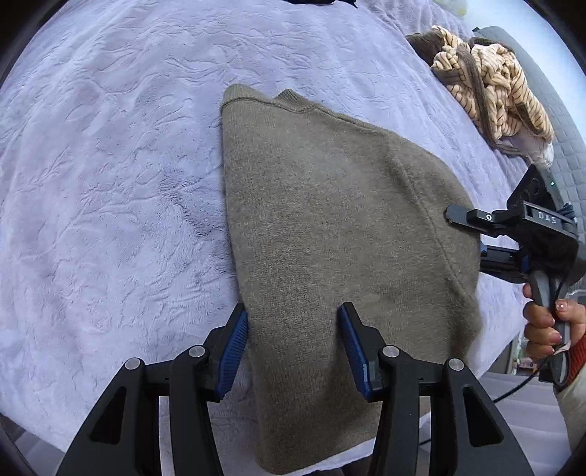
From where the picture was taken, the lavender bedspread at column 110, row 183 is about 11 centimeters away.
The folded olive-grey knit sweater at column 330, row 220 sits 15 centimeters from the camera.
In this image, the depth of point column 295, row 204 is roughly 14 centimeters.
Between point column 393, row 423 and the folded olive-grey knit sweater at column 330, row 220, the distance is 12 centimeters.
